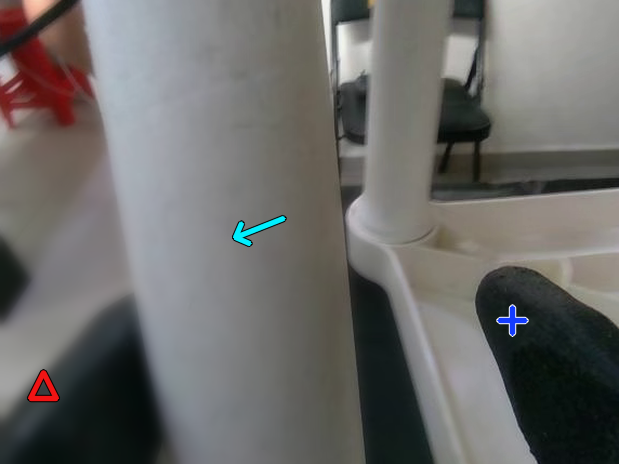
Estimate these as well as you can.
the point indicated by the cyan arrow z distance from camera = 5.9 centimetres
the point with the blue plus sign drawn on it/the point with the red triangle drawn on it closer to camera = the point with the red triangle drawn on it
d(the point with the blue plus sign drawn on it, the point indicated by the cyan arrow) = 5.6 centimetres
